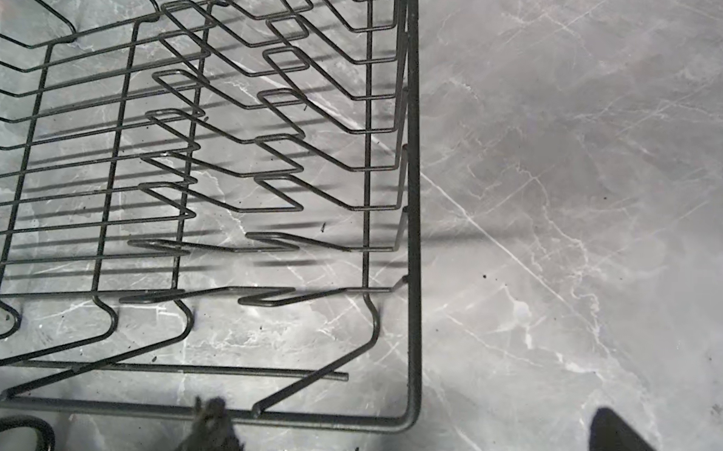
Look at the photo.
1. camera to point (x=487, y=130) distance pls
0.269 metres
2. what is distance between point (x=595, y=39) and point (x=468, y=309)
0.189 metres
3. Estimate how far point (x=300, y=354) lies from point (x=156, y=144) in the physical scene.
0.222 metres
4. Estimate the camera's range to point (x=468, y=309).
0.256 metres
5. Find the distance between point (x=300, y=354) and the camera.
0.295 metres
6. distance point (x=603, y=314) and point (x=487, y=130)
0.130 metres
